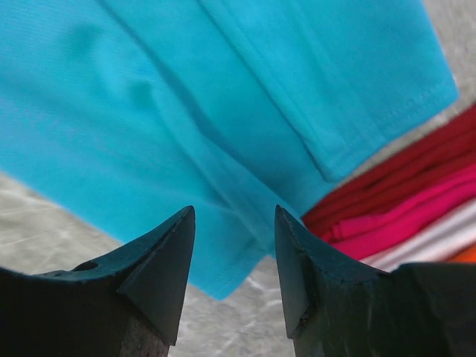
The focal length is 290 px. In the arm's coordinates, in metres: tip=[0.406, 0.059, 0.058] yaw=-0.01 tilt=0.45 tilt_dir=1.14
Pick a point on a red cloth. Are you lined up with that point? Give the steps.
Red cloth: at (447, 152)
Going straight down, the gripper lands at: (224, 180)
Offset right in the image ≈ 0.149 m
Offset up in the image ≈ 0.010 m
Image right, in the arm's axes = (cos(yaw), sin(yaw)) = (cos(-0.01), sin(-0.01)) = (1.000, -0.010)
Image up, in the arm's axes = (-sin(yaw), cos(yaw)) = (0.010, 1.000)
Move = offset right * image right + offset up * image up = 0.149 * (1.000, -0.010) + 0.010 * (0.010, 1.000) = (0.149, 0.009) m
New position = tip + move = (0.406, 0.059) + (0.149, 0.009) = (0.555, 0.068) m
Distance to move = sqrt(0.149^2 + 0.009^2) = 0.149 m
Lined up (within 0.02 m)? 0.149 >= 0.02, so no
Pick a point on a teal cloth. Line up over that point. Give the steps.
Teal cloth: at (146, 108)
Going straight down, the gripper lands at: (224, 180)
Offset right in the image ≈ -0.041 m
Offset up in the image ≈ 0.046 m
Image right, in the arm's axes = (cos(yaw), sin(yaw)) = (cos(-0.01), sin(-0.01)) = (1.000, -0.010)
Image up, in the arm's axes = (-sin(yaw), cos(yaw)) = (0.010, 1.000)
Move = offset right * image right + offset up * image up = -0.041 * (1.000, -0.010) + 0.046 * (0.010, 1.000) = (-0.041, 0.046) m
New position = tip + move = (0.406, 0.059) + (-0.041, 0.046) = (0.365, 0.105) m
Distance to move = sqrt((-0.041)^2 + 0.046^2) = 0.062 m
Lined up before moving (within 0.02 m)? 0.062 >= 0.02, so no
